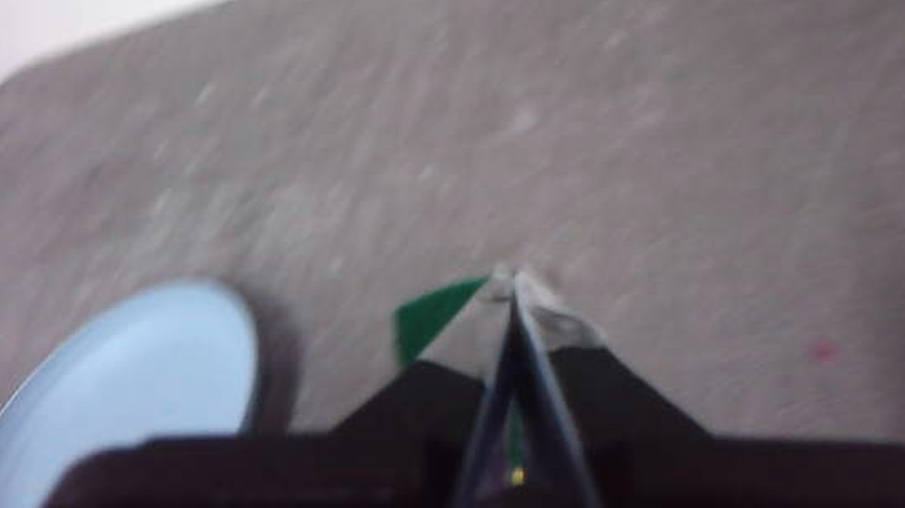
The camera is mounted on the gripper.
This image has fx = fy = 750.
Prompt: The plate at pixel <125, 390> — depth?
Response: The depth is 18 in.

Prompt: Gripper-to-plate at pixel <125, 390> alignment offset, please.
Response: Needs 9 in to the left and 9 in down to point at the plate at pixel <125, 390>.

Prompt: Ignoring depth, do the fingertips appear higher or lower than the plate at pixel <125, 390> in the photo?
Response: In the photo, the fingertips appear higher than the plate at pixel <125, 390>.

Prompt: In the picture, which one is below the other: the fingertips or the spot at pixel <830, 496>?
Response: In the picture, the spot at pixel <830, 496> is below the fingertips.

